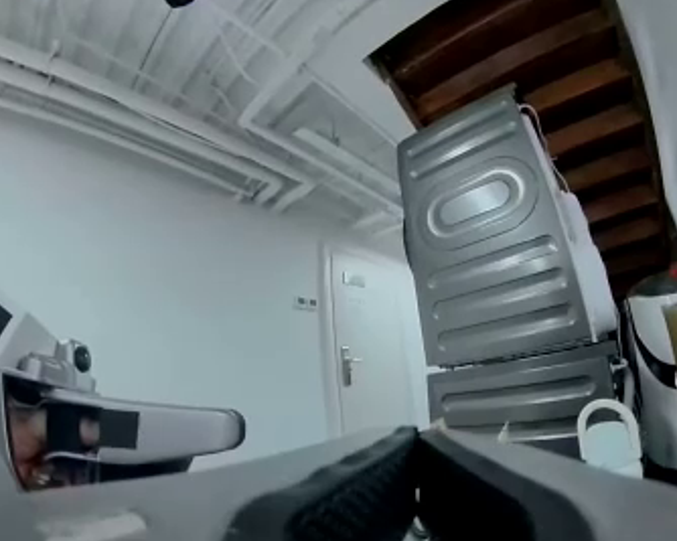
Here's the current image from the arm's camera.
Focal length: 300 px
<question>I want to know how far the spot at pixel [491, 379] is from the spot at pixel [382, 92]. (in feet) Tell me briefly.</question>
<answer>I'd say 5.3 ft.</answer>
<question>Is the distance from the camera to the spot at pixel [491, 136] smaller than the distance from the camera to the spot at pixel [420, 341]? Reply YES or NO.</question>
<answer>YES</answer>
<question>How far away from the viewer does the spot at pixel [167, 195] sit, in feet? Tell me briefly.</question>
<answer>Around 6.5 ft.</answer>
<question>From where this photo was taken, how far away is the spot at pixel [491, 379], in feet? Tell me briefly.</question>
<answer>Looks like 2.3 ft.</answer>
